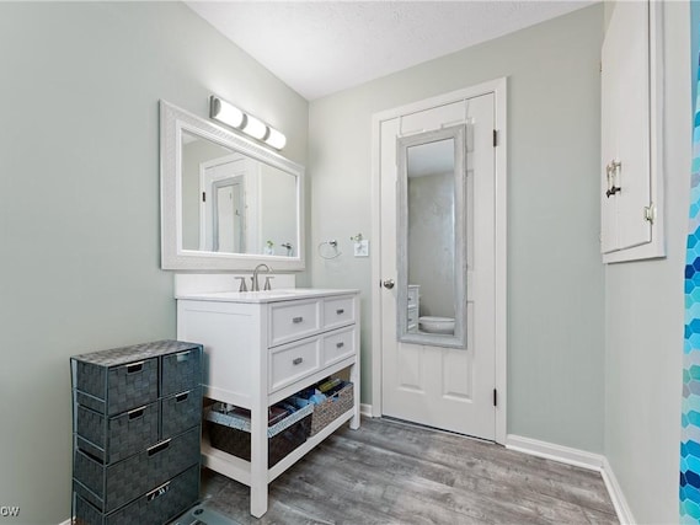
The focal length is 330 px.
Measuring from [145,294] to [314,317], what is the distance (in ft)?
2.68

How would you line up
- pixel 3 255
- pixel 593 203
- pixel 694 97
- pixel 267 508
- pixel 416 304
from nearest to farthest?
1. pixel 694 97
2. pixel 3 255
3. pixel 267 508
4. pixel 593 203
5. pixel 416 304

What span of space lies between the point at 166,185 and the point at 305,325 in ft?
3.23

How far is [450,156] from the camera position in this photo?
215 cm

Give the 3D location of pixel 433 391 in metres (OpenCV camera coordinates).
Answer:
(0.55, 0.85, 2.19)

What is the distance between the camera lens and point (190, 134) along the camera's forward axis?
1.75 m

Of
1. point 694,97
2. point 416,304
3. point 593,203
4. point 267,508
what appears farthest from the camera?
point 416,304

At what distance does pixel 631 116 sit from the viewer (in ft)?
3.94

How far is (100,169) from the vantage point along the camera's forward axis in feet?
4.54

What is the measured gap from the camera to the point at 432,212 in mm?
2200

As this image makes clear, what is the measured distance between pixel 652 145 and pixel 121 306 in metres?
2.06

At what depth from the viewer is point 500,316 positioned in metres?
1.99

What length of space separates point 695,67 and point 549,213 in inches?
46.1

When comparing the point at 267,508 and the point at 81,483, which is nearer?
the point at 81,483

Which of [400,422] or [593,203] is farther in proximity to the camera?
[400,422]

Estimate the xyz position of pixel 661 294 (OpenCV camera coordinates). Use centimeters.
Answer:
(94, 10, 102)

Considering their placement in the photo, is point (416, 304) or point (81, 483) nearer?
point (81, 483)

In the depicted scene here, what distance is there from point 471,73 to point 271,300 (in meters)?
1.88

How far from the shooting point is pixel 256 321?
1409 mm

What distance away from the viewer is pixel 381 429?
218 cm

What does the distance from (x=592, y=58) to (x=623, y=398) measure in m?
1.71

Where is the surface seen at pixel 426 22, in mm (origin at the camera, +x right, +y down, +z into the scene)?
(435, -1378, 1911)

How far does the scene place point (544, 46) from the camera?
191cm
